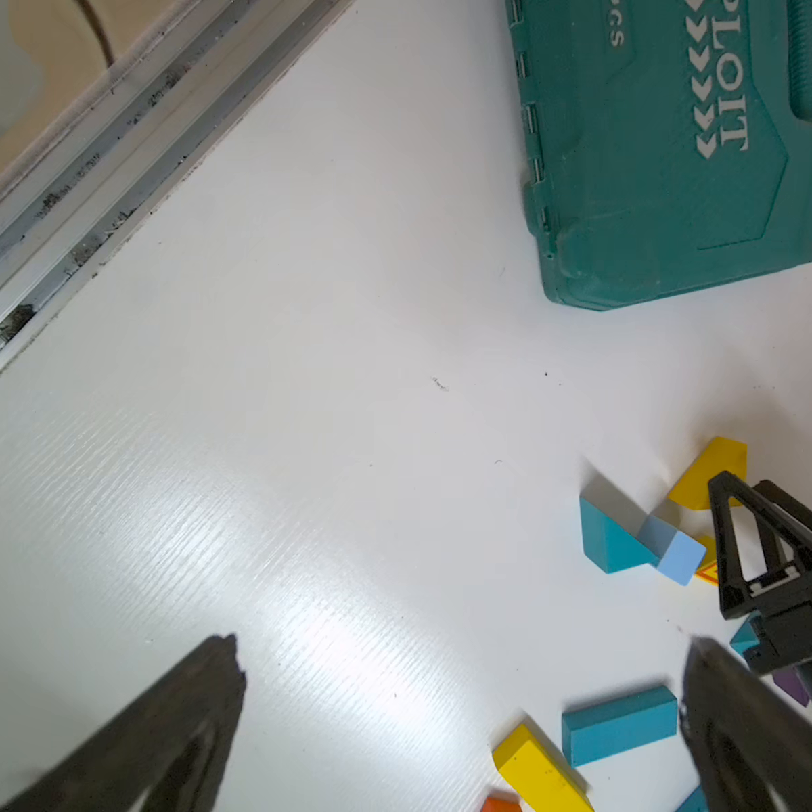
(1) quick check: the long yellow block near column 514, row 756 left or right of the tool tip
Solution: right
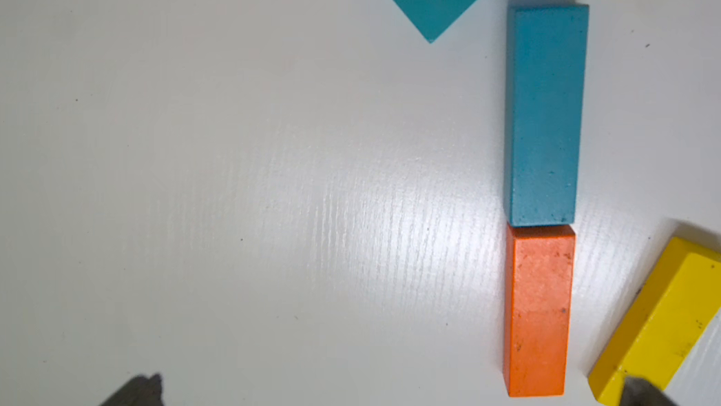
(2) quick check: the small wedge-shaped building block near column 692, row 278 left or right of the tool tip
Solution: right
